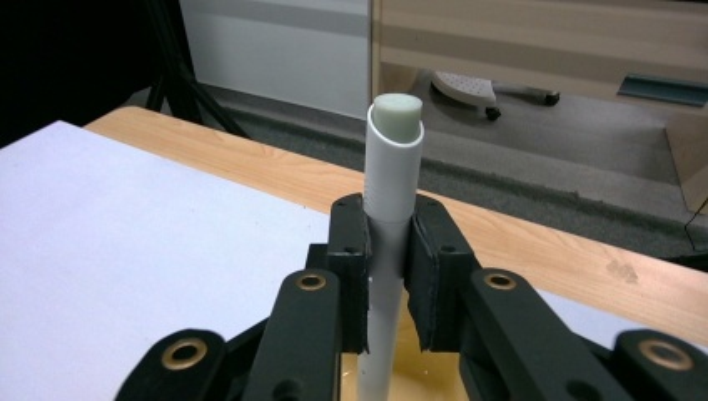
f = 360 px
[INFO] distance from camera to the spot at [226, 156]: 18.5 inches
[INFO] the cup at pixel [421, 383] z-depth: 9.3 inches
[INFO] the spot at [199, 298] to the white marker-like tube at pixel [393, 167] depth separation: 8.3 inches
